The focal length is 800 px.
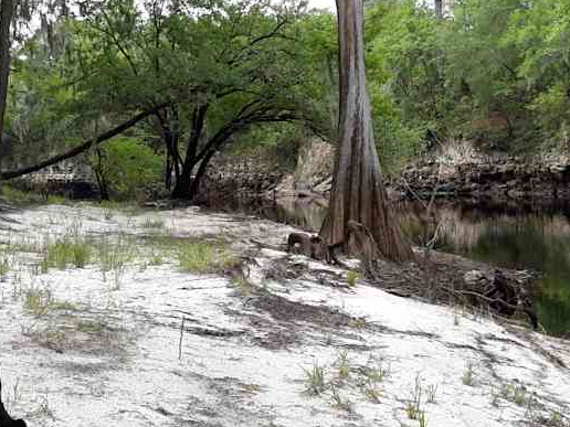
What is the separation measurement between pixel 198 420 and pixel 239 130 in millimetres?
25383

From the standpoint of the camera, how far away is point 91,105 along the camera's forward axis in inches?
1025

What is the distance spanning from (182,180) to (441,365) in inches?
964

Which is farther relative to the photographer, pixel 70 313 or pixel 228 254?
pixel 228 254

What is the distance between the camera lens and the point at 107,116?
27.2m

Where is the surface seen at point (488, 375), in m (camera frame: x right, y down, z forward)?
(1.62, 1.28, 6.32)

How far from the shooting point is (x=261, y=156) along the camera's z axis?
201ft

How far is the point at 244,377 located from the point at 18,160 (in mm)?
39221

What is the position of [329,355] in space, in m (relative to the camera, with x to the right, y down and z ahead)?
(0.35, 1.07, 6.12)

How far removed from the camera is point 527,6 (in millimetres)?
45848

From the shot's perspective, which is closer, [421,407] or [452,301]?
[421,407]

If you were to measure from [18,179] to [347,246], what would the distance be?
3189 centimetres

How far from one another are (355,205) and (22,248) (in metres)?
5.35

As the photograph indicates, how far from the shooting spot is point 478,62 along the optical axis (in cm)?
4642

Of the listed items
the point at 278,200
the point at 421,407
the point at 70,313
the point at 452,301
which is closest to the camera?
the point at 421,407

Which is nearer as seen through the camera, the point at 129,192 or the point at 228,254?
the point at 228,254

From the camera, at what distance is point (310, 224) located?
2654 cm

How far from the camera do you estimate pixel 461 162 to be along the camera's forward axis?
1925 inches

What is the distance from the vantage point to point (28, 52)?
27502 millimetres

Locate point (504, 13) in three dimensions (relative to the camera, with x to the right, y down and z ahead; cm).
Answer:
(1286, -1171, 4597)

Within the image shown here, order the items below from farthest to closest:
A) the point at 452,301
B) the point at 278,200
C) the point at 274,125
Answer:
1. the point at 278,200
2. the point at 274,125
3. the point at 452,301

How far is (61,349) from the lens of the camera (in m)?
5.23

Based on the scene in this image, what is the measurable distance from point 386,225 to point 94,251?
4.91 metres
